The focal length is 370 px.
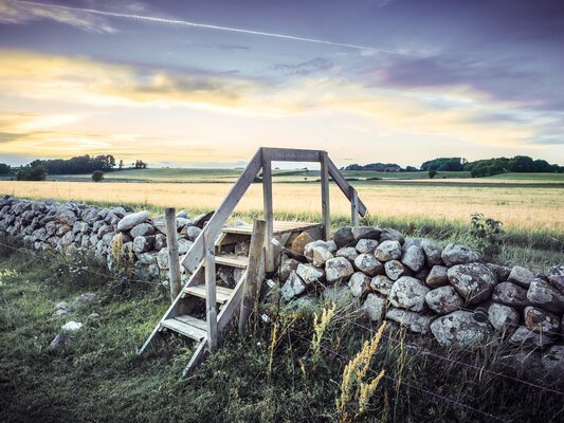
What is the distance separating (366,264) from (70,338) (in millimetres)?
4247

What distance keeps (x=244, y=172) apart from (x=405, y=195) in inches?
713

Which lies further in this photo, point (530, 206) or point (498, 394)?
point (530, 206)

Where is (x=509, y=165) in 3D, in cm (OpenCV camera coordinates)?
(2382, -481, 3970)

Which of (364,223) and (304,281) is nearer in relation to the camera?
(304,281)

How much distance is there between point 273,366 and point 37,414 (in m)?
2.42

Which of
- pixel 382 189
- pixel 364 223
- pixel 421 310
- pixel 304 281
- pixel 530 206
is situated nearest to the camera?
pixel 421 310

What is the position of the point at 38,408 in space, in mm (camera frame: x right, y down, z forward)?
(-2492, 2020, 3788)

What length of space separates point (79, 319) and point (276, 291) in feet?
10.7

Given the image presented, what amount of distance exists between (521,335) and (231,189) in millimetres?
3633

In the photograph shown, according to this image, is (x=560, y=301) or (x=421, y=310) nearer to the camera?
(x=560, y=301)

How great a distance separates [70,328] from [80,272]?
2.63 m

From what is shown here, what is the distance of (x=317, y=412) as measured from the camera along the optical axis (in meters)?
3.49

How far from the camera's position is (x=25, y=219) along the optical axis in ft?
39.1

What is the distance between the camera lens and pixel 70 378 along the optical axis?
4.34 meters

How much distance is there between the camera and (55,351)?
193 inches

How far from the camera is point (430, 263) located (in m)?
4.94

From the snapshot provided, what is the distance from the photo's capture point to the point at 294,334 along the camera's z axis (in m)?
4.57

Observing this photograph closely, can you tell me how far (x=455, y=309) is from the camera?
442 centimetres

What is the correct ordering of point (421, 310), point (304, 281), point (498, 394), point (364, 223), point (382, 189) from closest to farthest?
point (498, 394) → point (421, 310) → point (304, 281) → point (364, 223) → point (382, 189)

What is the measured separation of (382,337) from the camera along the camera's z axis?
452 cm

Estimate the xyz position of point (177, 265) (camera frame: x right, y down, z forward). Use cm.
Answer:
(-155, 81, 553)

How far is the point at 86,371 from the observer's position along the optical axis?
4495mm
